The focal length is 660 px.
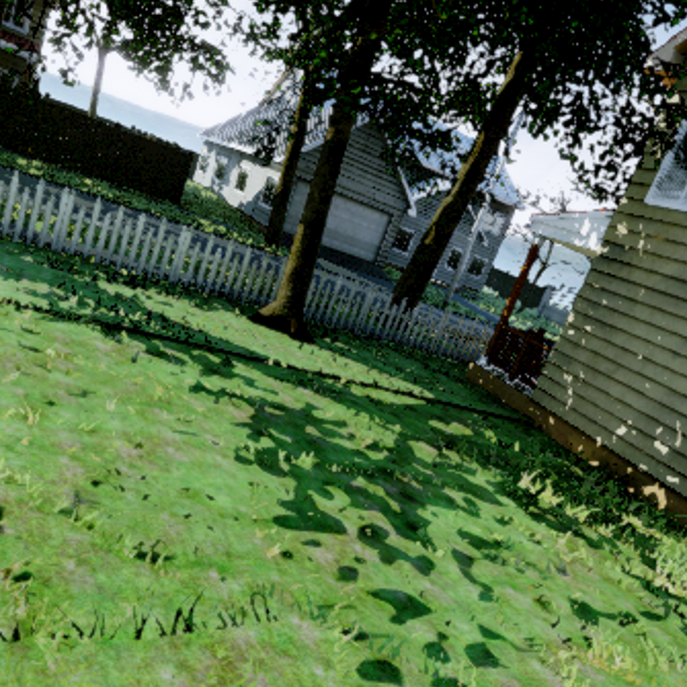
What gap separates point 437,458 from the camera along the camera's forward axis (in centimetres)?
786

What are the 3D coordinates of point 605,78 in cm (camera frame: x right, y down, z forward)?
(357, -353, 914)

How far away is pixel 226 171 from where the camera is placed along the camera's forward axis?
37879mm

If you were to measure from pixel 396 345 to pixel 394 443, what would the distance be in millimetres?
6947

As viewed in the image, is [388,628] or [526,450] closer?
[388,628]

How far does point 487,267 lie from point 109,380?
3966cm

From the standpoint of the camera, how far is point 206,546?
14.2ft

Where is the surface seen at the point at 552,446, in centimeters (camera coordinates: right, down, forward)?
(347, 173, 1063)

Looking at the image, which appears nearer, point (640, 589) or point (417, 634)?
point (417, 634)

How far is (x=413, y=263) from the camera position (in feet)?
57.3

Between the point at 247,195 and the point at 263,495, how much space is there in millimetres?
29553

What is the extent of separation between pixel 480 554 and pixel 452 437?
3.34 metres

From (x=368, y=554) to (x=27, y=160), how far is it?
23020 mm

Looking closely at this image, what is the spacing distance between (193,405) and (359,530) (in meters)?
2.36

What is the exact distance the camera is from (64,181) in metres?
22.4

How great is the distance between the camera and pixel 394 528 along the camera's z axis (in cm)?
558

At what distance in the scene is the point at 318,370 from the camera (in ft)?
32.0

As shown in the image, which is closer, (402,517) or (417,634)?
(417,634)

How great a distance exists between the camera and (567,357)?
1133 centimetres

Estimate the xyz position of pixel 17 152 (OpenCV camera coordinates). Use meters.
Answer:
(-11.82, -6.79, 25.00)

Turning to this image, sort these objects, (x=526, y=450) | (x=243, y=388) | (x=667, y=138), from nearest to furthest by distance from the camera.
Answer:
(x=243, y=388) < (x=526, y=450) < (x=667, y=138)

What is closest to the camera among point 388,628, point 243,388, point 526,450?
point 388,628

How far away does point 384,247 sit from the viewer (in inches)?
1250
